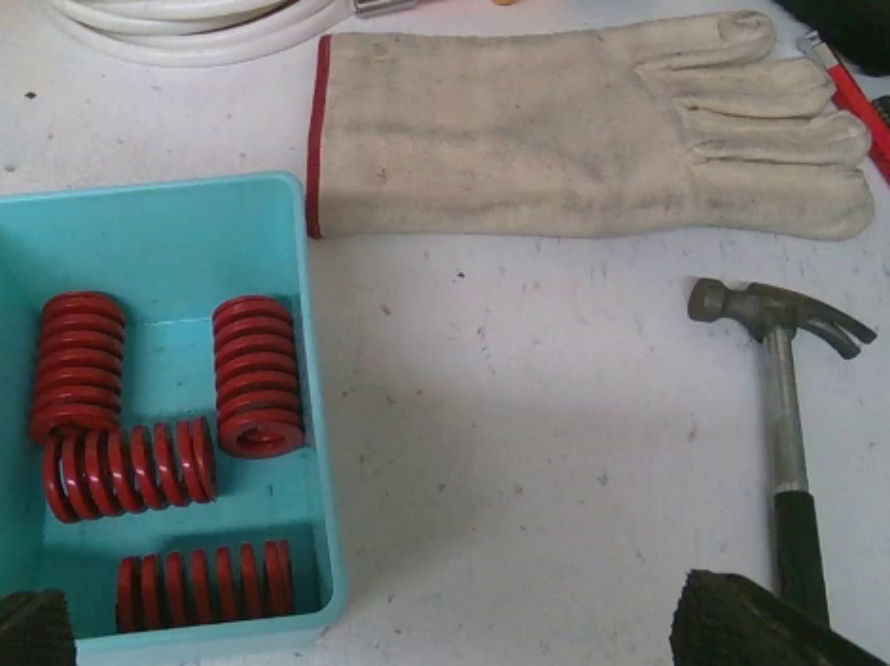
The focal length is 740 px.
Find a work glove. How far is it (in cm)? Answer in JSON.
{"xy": [652, 125], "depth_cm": 31.8}
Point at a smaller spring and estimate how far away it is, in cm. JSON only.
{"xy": [169, 595], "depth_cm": 21.2}
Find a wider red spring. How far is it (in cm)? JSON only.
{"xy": [262, 424], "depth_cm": 24.3}
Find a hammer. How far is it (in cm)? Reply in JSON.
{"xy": [769, 311], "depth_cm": 28.3}
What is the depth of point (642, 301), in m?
0.302
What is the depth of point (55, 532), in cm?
24.8
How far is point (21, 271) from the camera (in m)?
0.252
